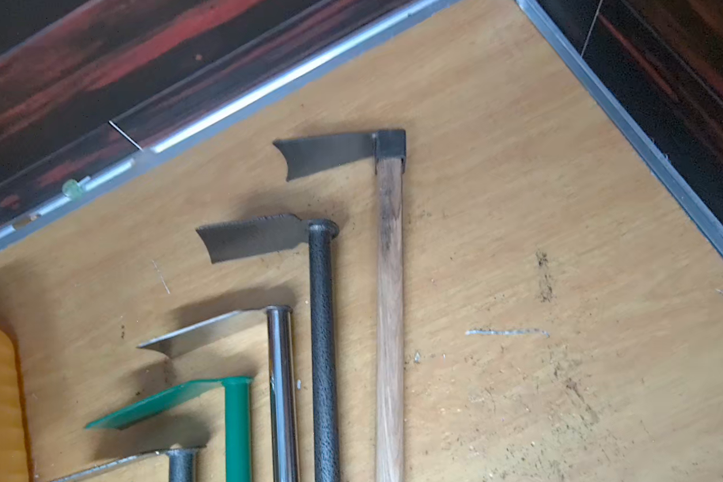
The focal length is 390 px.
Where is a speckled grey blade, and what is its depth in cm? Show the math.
Pixel: (265, 234)
Opposite edges: (205, 245), (307, 226)
Apparent span = √((307 - 205)² + (245 - 226)²) = 104 px
Physical span ≈ 9.9 cm
Distance from the camera = focal length · physical span / apparent span = 390 · 9.9 / 104 = 37.1 cm
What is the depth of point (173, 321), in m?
0.414
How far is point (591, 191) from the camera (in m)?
0.348
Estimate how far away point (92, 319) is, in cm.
43.9
